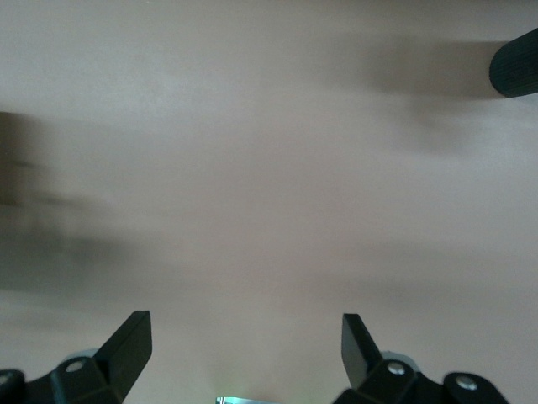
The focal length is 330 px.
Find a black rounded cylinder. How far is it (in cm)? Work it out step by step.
Location: (514, 63)
Opposite edges: (513, 40), (513, 97)
Size in pixels = 97 - 40 = 57 px
Physical size ≈ 8.9 cm
Depth = focal length × physical size / size in pixels = 330 × 8.9 / 57 = 51.5 cm
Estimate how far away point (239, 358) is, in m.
0.681
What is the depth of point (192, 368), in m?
0.690
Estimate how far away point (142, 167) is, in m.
0.621
